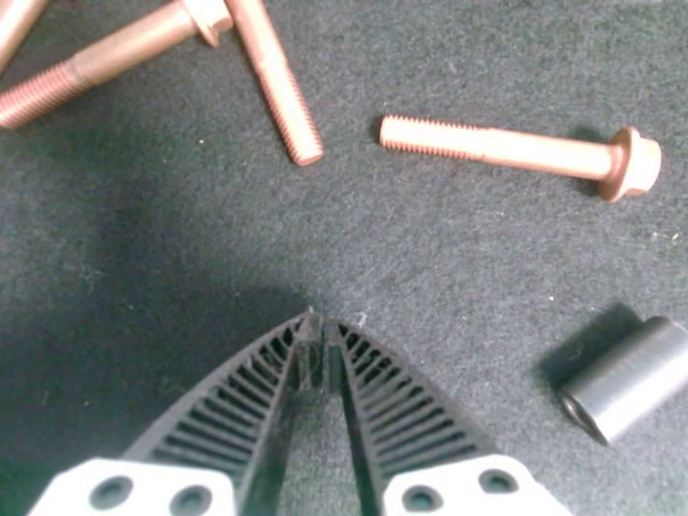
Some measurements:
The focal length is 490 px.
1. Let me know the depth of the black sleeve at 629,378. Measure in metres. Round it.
0.13 metres.
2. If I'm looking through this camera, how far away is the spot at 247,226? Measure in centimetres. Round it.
15 centimetres.
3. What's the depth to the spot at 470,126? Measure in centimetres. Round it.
14 centimetres.
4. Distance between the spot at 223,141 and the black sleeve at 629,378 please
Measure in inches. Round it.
5 inches.
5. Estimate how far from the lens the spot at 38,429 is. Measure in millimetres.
145 millimetres.
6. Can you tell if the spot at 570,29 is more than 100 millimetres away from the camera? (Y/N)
Y.
